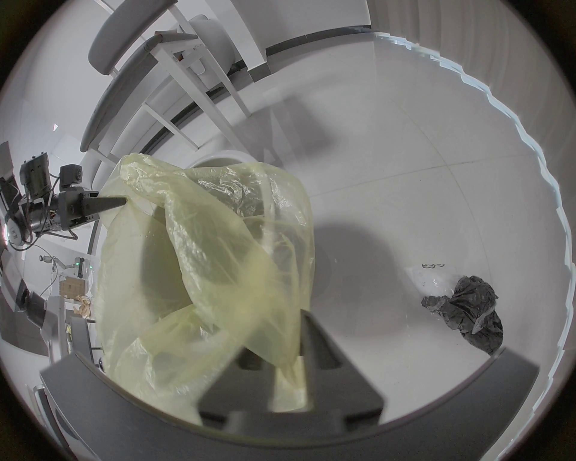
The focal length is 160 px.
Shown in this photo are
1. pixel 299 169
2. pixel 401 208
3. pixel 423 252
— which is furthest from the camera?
pixel 299 169

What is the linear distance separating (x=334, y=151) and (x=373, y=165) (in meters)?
0.113

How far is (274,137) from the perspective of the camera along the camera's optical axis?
502 mm

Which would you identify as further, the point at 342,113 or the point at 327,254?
the point at 342,113

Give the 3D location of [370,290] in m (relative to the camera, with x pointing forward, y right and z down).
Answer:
(0.271, 0.161, 0.117)

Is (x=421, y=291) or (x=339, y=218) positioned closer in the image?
(x=421, y=291)

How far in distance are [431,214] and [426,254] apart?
0.090m

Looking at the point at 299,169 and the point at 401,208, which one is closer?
the point at 401,208

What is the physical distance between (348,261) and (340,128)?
39.7 centimetres

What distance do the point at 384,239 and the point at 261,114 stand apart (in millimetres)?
696

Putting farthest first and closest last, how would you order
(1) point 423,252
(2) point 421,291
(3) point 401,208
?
(3) point 401,208 → (1) point 423,252 → (2) point 421,291

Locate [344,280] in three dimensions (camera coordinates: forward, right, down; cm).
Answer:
(29.5, 11.4, 10.0)

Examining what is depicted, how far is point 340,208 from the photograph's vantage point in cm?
34.4

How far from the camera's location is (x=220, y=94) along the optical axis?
0.945m

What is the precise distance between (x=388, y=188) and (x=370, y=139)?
16.8 cm

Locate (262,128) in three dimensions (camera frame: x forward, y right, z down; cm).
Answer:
(55.0, -10.2, -41.2)

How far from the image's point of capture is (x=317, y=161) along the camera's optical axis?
0.405 m

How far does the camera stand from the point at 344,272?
30.0cm

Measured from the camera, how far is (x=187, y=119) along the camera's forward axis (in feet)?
3.398

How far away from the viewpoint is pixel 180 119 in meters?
1.092

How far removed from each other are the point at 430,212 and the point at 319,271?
28.3 cm

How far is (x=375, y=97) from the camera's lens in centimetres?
41.0

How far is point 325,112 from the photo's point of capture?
1.504 ft
